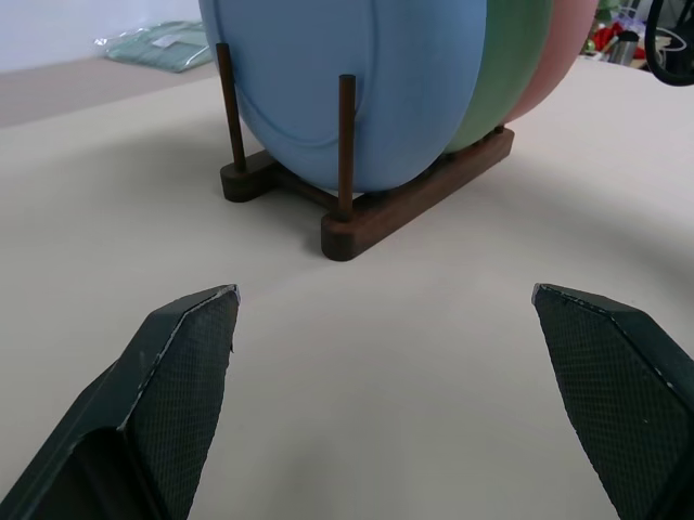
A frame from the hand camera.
I want to know how far the blue plate at column 363, row 88 is from the camera.
Answer: around 0.206m
I want to know how far point column 308, row 246 is from the camera.
Answer: around 0.268m
I want to know how far point column 499, row 137 is from the camera.
Answer: around 0.354m
I want to know how far point column 235, row 211 is from the camera.
Answer: around 0.295m
I want to know how far point column 631, row 428 is from the camera.
Answer: around 0.068m
